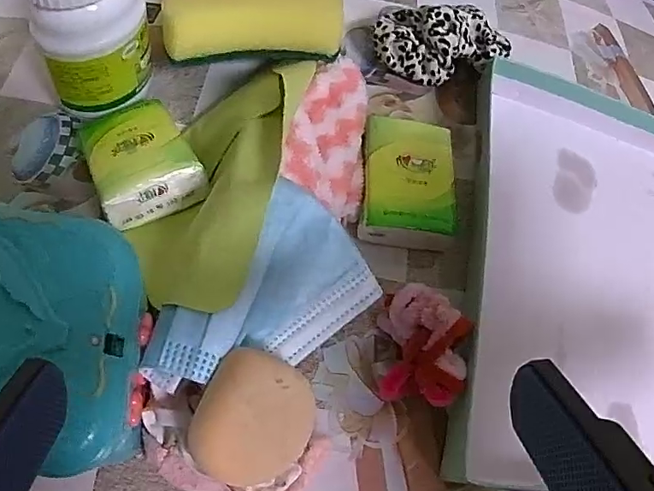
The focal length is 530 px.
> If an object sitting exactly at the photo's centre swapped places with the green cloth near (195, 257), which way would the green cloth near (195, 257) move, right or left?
right
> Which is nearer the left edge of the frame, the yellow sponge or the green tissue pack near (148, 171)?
the green tissue pack
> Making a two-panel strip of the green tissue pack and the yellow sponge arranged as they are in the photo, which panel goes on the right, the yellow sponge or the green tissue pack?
the yellow sponge
